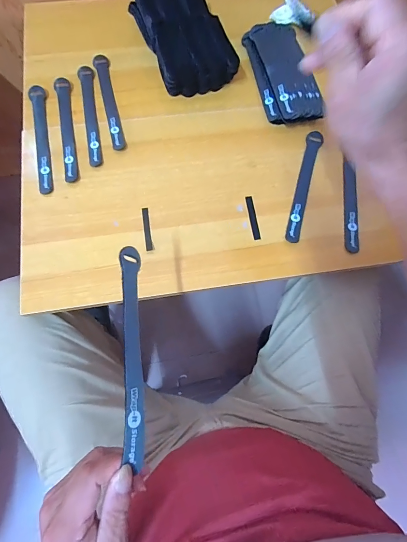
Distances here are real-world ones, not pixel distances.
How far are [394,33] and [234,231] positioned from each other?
265mm

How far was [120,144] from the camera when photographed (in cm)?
45.9

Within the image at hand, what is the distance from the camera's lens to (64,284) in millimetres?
386

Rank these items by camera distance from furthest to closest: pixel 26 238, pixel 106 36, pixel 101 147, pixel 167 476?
pixel 106 36 → pixel 101 147 → pixel 26 238 → pixel 167 476

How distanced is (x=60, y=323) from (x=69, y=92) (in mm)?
380

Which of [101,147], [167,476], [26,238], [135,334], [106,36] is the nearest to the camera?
[135,334]

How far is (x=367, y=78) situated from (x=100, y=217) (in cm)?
34.0

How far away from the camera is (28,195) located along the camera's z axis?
42.1 centimetres

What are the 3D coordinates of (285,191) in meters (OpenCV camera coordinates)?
(0.123, -0.120, 0.460)

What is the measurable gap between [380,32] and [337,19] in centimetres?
3.6

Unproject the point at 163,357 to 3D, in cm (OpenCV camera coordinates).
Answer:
(-11.6, 25.1, 84.6)

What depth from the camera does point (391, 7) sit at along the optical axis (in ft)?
0.667

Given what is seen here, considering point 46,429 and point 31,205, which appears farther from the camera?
point 31,205

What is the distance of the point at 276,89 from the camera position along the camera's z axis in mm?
489

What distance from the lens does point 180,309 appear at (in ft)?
2.842

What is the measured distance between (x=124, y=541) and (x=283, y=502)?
0.137m

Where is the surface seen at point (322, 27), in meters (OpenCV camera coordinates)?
(0.091, -0.188, 0.236)

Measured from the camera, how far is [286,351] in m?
0.505

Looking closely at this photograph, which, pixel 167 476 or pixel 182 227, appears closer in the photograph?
pixel 167 476

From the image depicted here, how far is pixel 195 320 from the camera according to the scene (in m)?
0.863

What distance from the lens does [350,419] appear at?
0.416m

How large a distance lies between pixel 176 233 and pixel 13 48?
1.848ft
